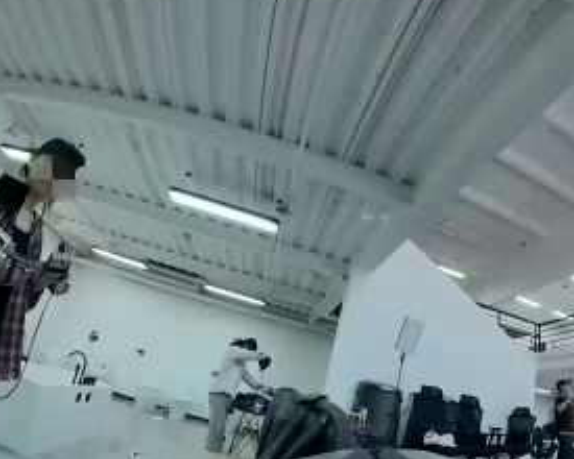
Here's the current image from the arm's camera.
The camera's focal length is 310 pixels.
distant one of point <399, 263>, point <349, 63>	point <399, 263>
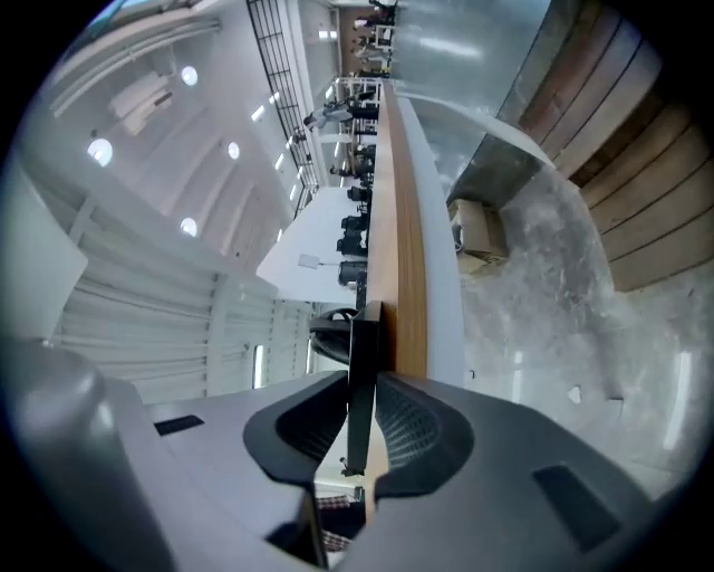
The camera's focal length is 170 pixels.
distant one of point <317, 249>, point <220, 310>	point <317, 249>
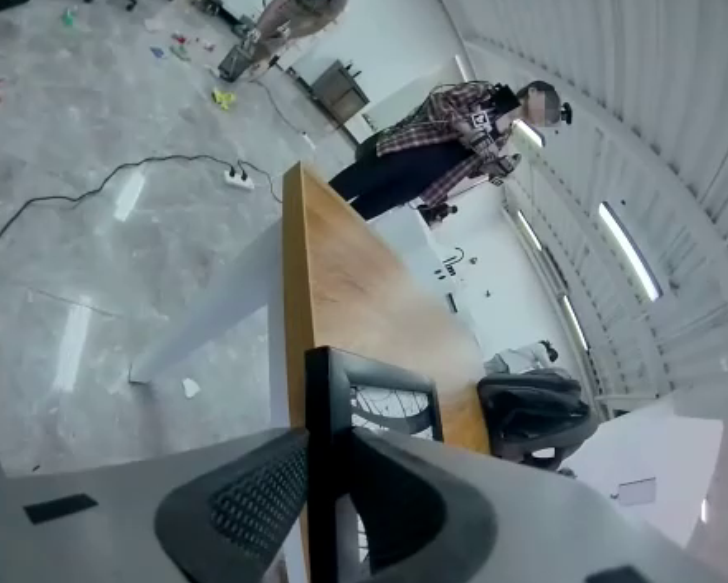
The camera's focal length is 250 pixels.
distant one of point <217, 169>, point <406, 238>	point <406, 238>
